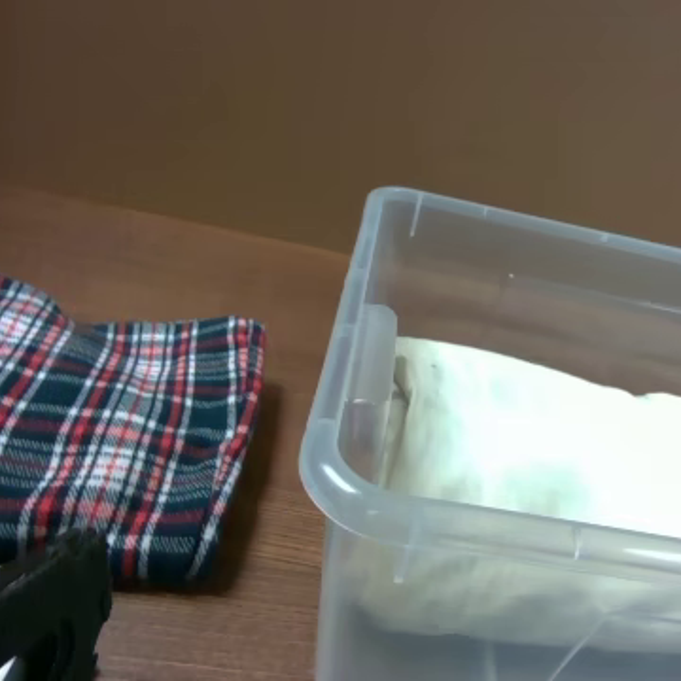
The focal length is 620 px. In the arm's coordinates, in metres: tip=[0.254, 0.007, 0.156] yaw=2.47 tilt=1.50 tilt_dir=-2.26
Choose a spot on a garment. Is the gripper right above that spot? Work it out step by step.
Garment: pixel (12, 424)
Where the gripper would land: below the image
Error right in the image ≈ -0.154 m
Error up in the image ≈ 0.154 m
Image right, in the arm's axes = (cos(yaw), sin(yaw)) = (cos(2.47), sin(2.47)) = (-0.783, 0.622)
Image up, in the arm's axes = (-sin(yaw), cos(yaw)) = (-0.622, -0.783)
Move = error right * image right + error up * image up = -0.154 * (-0.783, 0.622) + 0.154 * (-0.622, -0.783) = (0.025, -0.216) m
New position = tip + move = (0.254, 0.007) + (0.025, -0.216) = (0.279, -0.209) m
Distance to move = sqrt(0.025^2 + (-0.216)^2) = 0.217 m
Lined up (within 0.02 m)? 0.217 >= 0.02, so no
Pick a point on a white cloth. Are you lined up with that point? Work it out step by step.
White cloth: pixel (515, 437)
Where the gripper would land: below the image
Error right in the image ≈ 0.080 m
Error up in the image ≈ 0.187 m
Image right, in the arm's axes = (cos(yaw), sin(yaw)) = (cos(2.47), sin(2.47)) = (-0.783, 0.622)
Image up, in the arm's axes = (-sin(yaw), cos(yaw)) = (-0.622, -0.783)
Move = error right * image right + error up * image up = 0.080 * (-0.783, 0.622) + 0.187 * (-0.622, -0.783) = (-0.179, -0.097) m
New position = tip + move = (0.254, 0.007) + (-0.179, -0.097) = (0.075, -0.090) m
Distance to move = sqrt((-0.179)^2 + (-0.097)^2) = 0.204 m
Lined up (within 0.02 m)? 0.204 >= 0.02, so no
